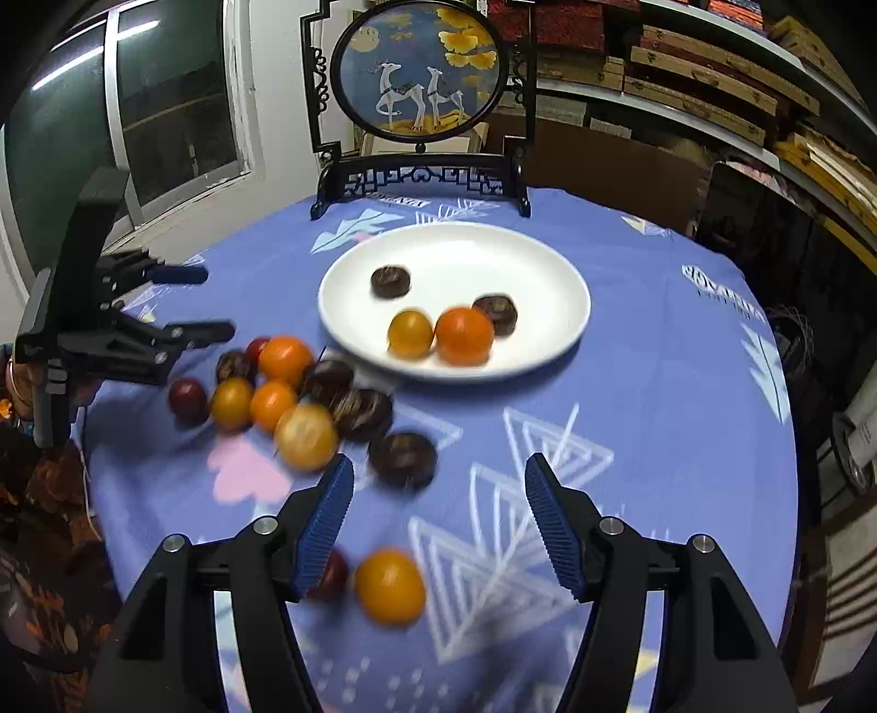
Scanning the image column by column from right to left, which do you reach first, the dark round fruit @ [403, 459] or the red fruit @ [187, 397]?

The dark round fruit

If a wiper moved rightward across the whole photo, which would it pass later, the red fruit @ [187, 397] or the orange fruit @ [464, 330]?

The orange fruit

